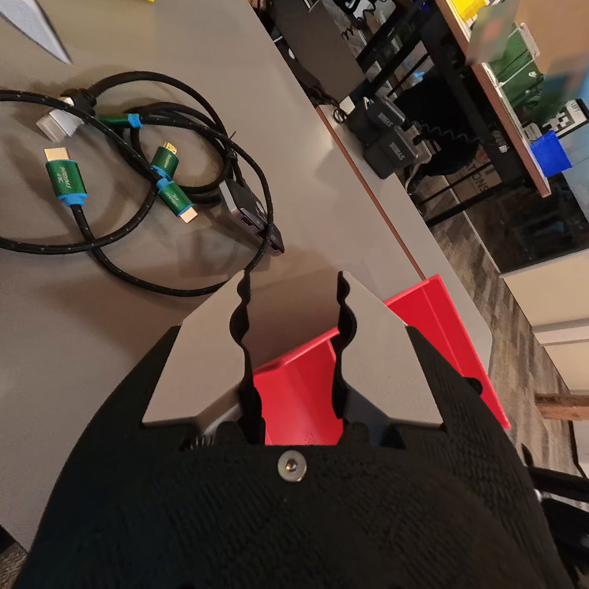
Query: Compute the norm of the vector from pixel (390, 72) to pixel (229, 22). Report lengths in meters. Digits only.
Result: 1.733
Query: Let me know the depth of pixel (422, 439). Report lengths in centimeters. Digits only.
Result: 5.8
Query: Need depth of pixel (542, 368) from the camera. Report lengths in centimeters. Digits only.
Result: 324.4
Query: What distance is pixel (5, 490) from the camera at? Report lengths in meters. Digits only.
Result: 0.142
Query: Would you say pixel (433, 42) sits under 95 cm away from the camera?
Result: no
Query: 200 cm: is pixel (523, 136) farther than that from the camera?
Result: no
